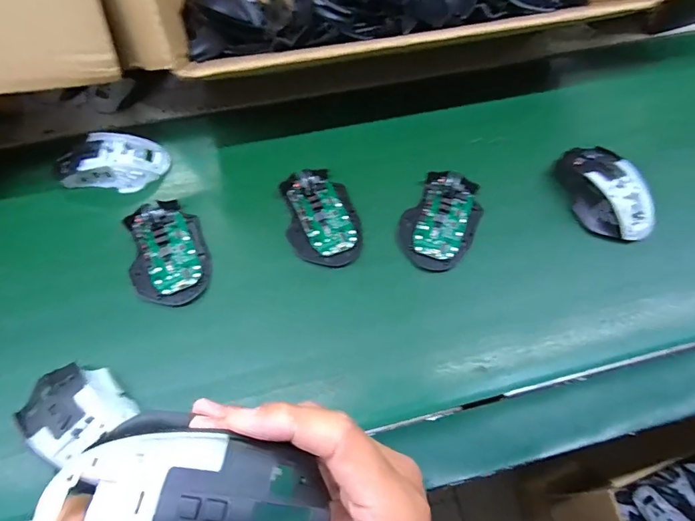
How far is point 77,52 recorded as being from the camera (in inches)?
15.42

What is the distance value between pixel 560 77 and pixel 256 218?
45.7cm

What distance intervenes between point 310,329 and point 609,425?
27.3 cm

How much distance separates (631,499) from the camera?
29.10 inches

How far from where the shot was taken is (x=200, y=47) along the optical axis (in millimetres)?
492

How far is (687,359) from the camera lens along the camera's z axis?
0.39 meters

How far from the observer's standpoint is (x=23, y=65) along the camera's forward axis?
0.37 meters

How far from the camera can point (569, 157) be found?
0.47 meters

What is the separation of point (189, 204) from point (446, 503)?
0.86 meters

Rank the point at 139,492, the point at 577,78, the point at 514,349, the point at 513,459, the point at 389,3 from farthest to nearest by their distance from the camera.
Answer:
1. the point at 577,78
2. the point at 389,3
3. the point at 514,349
4. the point at 513,459
5. the point at 139,492

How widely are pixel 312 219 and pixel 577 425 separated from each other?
0.30 metres

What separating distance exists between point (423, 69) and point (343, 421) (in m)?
0.53

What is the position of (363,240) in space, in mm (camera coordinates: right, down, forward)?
(16, -20, 438)

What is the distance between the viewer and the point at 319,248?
1.400 ft

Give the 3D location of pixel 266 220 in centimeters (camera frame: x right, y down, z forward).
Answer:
(-8.6, -4.3, 45.5)

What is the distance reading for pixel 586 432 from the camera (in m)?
0.35

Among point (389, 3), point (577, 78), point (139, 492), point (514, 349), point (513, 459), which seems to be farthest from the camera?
point (577, 78)

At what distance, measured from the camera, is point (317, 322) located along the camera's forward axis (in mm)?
425

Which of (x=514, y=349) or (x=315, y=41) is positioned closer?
(x=514, y=349)

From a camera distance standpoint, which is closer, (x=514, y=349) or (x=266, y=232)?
(x=514, y=349)

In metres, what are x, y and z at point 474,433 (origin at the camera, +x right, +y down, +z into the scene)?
(0.108, 0.148, 0.364)

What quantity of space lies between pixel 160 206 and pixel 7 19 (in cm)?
19.0

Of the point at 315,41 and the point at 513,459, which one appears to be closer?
the point at 513,459
